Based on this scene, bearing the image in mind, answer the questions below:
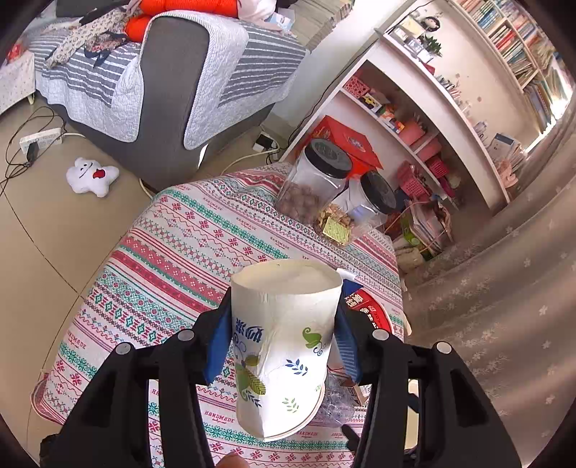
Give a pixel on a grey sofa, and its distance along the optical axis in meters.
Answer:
(172, 79), 0.310 meters

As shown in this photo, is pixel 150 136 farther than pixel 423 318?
No

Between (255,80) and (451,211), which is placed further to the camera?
(451,211)

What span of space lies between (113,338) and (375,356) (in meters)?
0.282

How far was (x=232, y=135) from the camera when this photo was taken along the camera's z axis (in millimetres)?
769

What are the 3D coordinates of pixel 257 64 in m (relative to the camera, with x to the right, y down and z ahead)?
(-0.068, -0.442, 0.436)

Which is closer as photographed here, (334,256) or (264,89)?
(334,256)

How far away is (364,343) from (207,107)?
49.8cm

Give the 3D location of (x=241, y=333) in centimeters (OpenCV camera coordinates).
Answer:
(-1.9, 4.3, 9.3)

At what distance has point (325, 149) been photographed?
0.371m

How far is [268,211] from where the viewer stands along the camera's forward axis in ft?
1.444

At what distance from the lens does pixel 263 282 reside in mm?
96

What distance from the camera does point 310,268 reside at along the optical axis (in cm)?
11.7

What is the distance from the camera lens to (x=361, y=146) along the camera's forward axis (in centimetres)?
92.4

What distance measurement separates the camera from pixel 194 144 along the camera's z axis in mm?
473

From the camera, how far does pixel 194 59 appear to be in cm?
27.2

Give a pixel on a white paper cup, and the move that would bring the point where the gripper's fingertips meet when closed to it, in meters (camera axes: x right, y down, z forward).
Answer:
[284,346], offset (0.001, 0.011, -0.044)

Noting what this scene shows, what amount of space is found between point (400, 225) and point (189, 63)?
1.152 m

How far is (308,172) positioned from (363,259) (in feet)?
0.896
